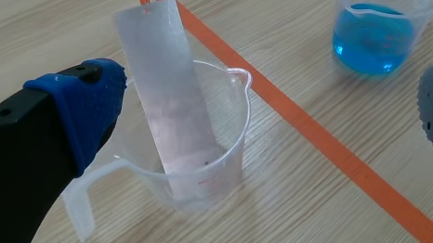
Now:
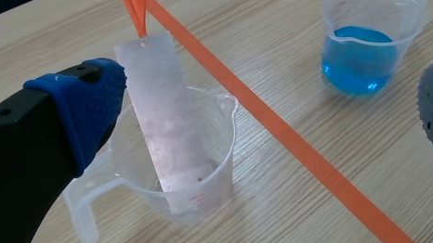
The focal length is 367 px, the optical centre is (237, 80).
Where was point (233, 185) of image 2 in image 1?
[243, 170]
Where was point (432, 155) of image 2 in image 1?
out of view
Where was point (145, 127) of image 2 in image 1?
[147, 106]
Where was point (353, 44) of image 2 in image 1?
[371, 17]
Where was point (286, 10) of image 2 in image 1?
out of view
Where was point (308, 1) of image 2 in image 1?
out of view
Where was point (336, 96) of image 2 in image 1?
[349, 77]
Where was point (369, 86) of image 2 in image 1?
[384, 66]
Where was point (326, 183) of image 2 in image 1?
[342, 167]
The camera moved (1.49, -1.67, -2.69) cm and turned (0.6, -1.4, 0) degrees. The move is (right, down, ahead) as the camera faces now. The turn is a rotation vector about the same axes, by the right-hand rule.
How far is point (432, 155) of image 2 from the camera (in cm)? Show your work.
Match in image 1: out of view, so can't triangulate
Estimated depth ≈ 33.8 cm
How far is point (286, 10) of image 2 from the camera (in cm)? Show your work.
Match in image 1: out of view, so can't triangulate
Estimated depth ≈ 48.7 cm
